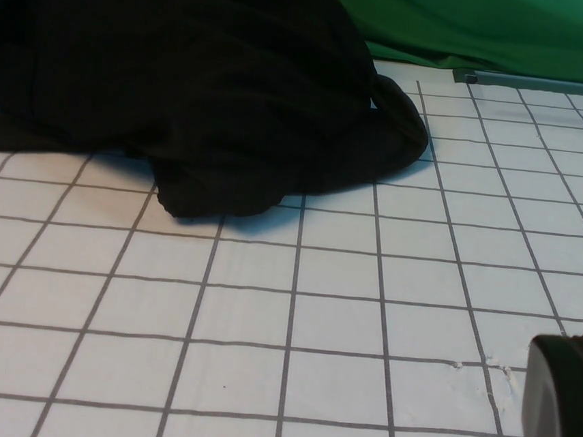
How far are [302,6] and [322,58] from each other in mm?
36

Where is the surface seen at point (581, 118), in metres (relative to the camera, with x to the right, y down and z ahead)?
(0.261, -0.090, 0.537)

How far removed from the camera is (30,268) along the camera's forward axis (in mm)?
330

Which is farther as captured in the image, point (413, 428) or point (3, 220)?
point (3, 220)

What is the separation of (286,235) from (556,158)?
244 millimetres

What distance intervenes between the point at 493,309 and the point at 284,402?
5.06 inches

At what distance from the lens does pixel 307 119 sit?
1.225ft

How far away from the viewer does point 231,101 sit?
342mm

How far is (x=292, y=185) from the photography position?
381mm

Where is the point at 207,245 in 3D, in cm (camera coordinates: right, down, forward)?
(-4.7, 1.5, 35.4)

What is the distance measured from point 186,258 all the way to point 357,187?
0.432ft

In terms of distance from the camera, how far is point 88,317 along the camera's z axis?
303 millimetres

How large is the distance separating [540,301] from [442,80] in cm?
30.7

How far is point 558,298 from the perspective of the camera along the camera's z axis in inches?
13.20

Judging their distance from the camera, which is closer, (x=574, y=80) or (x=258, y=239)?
(x=258, y=239)

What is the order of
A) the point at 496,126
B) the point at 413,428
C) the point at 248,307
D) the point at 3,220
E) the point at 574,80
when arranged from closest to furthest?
the point at 413,428, the point at 248,307, the point at 3,220, the point at 496,126, the point at 574,80

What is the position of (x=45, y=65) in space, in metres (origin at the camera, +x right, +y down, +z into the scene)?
(-0.151, -0.095, 0.397)

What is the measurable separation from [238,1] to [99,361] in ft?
0.769

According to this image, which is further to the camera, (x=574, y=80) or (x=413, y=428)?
(x=574, y=80)

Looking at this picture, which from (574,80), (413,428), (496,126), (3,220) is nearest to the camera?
(413,428)

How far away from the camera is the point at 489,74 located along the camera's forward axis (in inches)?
22.97

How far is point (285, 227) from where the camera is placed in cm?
37.3

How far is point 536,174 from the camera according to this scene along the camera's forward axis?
45.0 cm
